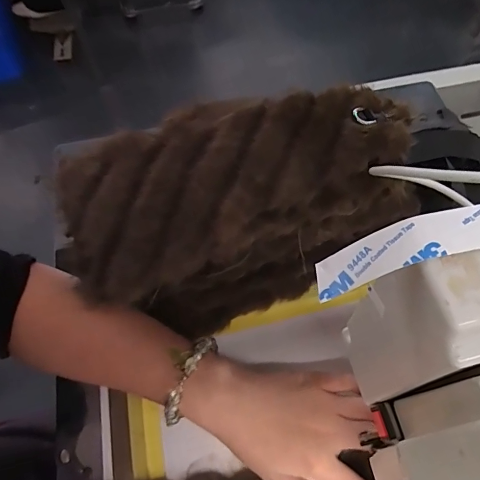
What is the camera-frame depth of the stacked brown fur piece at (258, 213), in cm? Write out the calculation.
Opposite edges: (64, 268), (411, 133)
True size across the line of sight ≈ 31.2 cm
Size in the image = √((411 - 64)² + (268 - 133)²) = 372 px
Focal length ≈ 400 px
Distance from the camera = focal length × true size / size in the image = 400 × 31.2 / 372 = 33.5 cm
